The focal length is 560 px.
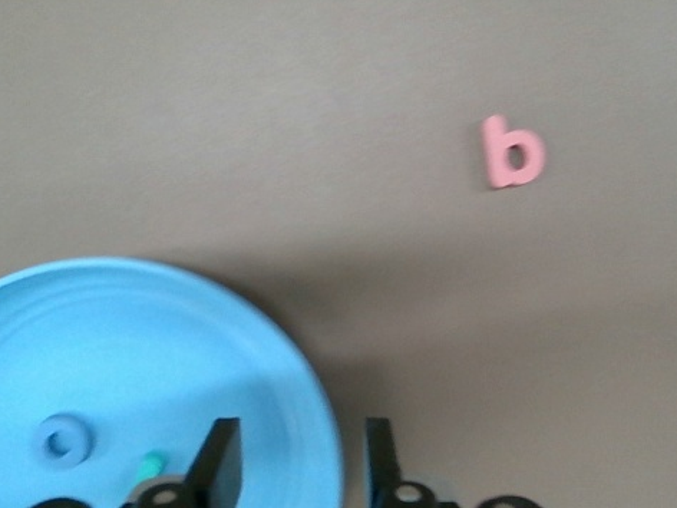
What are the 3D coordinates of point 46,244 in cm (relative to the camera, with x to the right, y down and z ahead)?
(-13.1, -0.4, 24.7)

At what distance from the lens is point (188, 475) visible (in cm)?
12.9

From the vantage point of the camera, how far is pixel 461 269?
26.2cm

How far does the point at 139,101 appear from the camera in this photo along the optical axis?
9.54 inches

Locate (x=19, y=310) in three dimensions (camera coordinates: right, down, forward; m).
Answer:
(-0.139, 0.025, 0.240)

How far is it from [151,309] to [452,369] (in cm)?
14.3

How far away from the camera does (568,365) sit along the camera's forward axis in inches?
10.71

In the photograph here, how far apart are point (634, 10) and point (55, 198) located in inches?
10.93

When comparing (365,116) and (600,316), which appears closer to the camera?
(365,116)

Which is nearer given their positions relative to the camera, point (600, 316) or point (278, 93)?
point (278, 93)

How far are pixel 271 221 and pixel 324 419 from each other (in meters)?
0.090

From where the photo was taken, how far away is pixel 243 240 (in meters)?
0.253

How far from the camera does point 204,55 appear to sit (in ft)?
0.794

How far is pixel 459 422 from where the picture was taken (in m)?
0.271

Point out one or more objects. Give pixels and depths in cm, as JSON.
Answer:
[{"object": "blue plate", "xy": [102, 347], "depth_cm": 25.0}]

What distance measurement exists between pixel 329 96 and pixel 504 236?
0.104 meters

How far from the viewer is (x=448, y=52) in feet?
0.818
